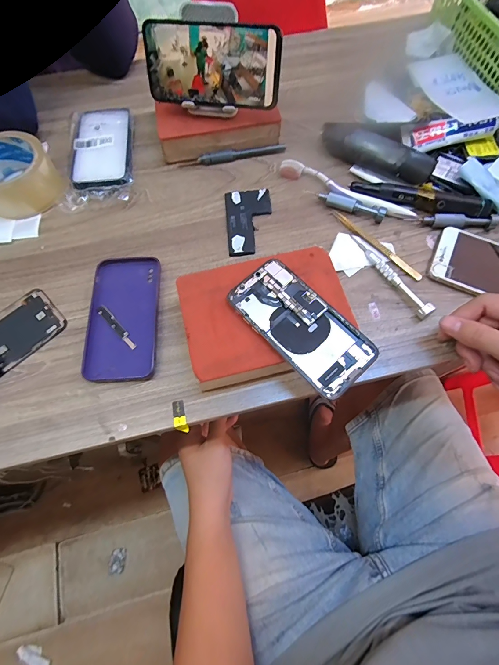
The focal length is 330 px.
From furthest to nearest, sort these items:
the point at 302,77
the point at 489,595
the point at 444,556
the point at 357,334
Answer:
the point at 302,77, the point at 444,556, the point at 489,595, the point at 357,334

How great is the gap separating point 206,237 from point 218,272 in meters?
0.089

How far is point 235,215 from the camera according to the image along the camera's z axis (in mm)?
406

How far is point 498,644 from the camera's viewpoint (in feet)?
0.950

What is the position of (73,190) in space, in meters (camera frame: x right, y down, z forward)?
(-0.225, -0.182, 0.419)

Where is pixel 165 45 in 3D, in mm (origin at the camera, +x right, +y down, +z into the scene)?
(-96, -326, 372)

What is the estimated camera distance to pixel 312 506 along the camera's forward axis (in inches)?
21.60

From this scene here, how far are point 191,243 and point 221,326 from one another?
140 mm

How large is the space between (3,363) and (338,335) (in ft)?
1.120

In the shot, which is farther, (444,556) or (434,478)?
(434,478)

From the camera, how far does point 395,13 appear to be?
1818mm

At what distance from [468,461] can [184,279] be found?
0.437 m

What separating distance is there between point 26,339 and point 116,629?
0.890m

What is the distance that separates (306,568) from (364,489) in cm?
15.6

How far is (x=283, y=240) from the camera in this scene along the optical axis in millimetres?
395

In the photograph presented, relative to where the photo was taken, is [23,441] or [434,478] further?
[434,478]

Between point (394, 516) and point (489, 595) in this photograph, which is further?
point (394, 516)

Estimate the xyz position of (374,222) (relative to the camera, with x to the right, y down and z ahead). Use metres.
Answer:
(0.153, -0.134, 0.400)

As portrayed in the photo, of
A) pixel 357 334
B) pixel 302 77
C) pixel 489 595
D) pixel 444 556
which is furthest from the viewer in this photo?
pixel 302 77

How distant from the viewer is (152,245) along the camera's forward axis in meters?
0.398

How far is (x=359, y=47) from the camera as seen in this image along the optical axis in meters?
0.528

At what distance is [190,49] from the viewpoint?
0.371 meters

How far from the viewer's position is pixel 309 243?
1.291 ft
